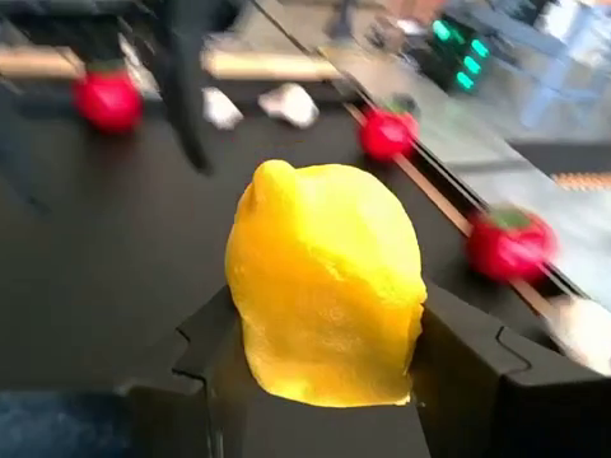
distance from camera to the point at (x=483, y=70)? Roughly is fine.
Approx. 11 ft
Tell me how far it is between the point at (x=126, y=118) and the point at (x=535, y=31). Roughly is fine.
Approx. 11 ft
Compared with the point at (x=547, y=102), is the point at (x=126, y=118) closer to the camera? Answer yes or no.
Yes
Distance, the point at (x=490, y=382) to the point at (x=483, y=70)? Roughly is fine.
Approx. 12 ft
